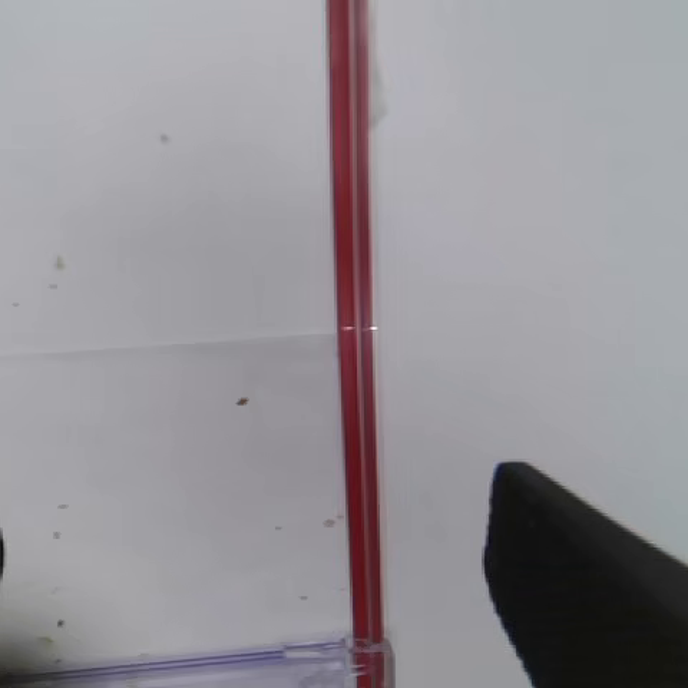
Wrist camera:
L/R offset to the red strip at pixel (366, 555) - 1.6in right
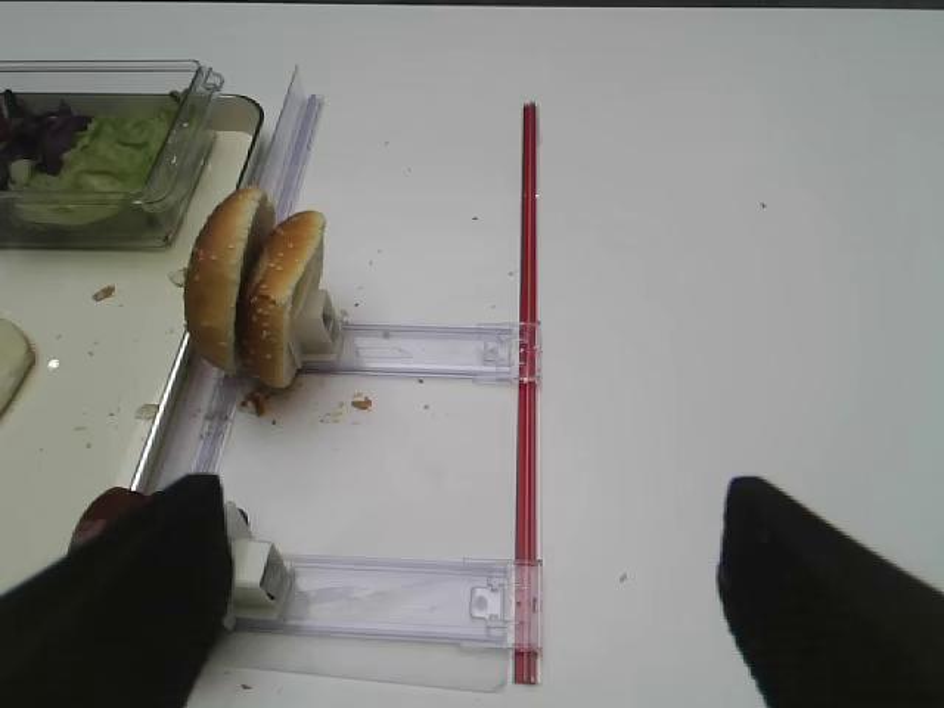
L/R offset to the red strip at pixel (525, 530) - 1.0in right
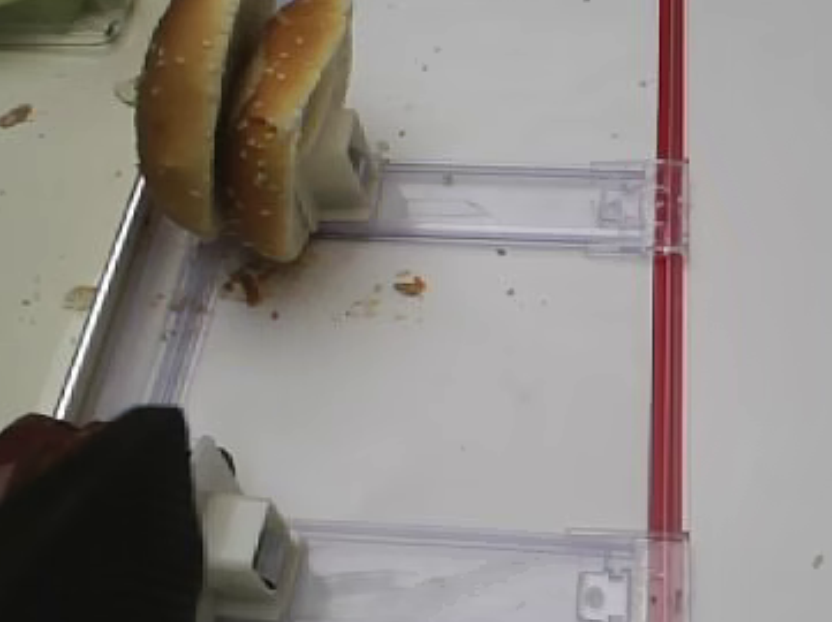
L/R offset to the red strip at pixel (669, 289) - 1.5in right
